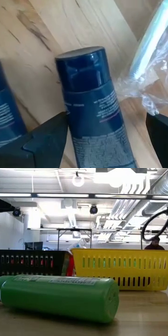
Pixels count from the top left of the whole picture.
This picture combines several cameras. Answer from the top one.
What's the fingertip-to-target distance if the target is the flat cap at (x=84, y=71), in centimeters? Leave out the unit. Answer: 4
